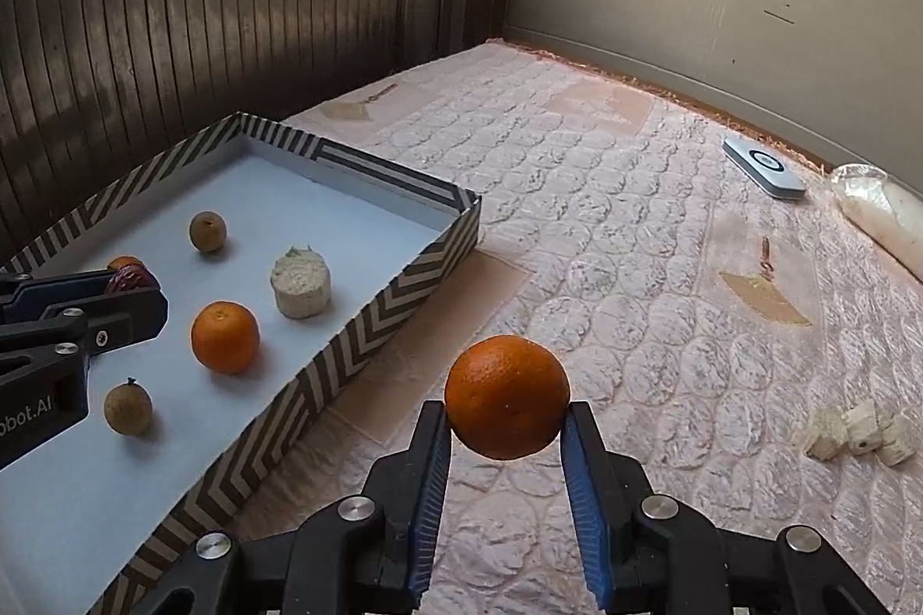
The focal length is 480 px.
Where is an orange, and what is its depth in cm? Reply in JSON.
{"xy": [507, 395], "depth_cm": 10.8}
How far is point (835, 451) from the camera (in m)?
0.198
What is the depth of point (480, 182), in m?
0.346
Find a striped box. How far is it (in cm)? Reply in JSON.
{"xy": [384, 331], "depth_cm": 22.0}
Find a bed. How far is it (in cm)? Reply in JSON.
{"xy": [649, 288], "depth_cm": 28.5}
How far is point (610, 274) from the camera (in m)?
0.289
